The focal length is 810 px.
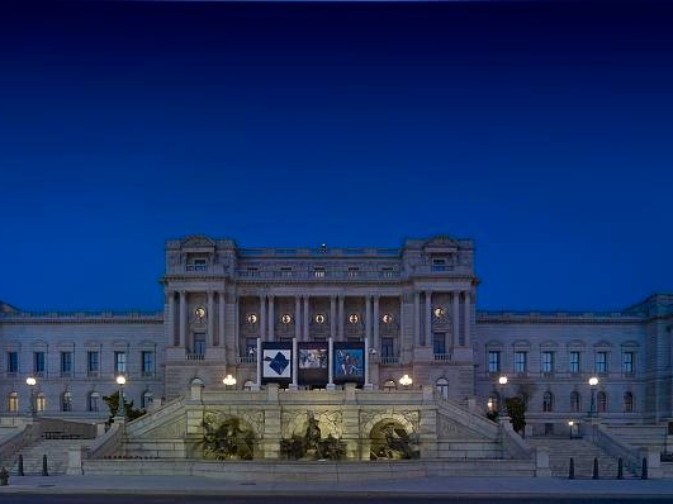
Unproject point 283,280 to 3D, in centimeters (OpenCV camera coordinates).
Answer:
(-489, 262, 7382)

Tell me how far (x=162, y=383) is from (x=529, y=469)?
4874cm

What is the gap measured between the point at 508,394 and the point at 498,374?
213 centimetres

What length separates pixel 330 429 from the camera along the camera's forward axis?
47904 mm

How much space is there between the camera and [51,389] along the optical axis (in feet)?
257

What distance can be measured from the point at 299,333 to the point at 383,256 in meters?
10.6

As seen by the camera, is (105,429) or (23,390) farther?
(23,390)

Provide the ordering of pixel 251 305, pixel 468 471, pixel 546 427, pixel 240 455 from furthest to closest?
pixel 251 305 > pixel 546 427 > pixel 240 455 > pixel 468 471

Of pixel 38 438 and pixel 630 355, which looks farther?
pixel 630 355

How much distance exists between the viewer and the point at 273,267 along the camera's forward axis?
246 ft

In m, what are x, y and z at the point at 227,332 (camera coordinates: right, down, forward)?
(-9.99, 7.38, 73.64)

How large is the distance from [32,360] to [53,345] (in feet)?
8.27

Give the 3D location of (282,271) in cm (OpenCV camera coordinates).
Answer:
(-506, 183, 7463)

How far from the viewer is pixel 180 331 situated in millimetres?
72588

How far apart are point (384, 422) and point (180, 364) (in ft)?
95.0

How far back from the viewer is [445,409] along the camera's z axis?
47954 mm

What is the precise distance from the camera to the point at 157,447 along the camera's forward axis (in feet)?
154

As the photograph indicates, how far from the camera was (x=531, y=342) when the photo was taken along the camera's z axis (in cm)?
7867

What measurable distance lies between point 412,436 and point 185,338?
31107 mm

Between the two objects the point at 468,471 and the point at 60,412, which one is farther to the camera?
the point at 60,412

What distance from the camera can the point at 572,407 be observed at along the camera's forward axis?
7771cm

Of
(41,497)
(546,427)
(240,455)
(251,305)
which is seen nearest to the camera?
(41,497)

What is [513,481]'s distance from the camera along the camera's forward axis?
32.8 m
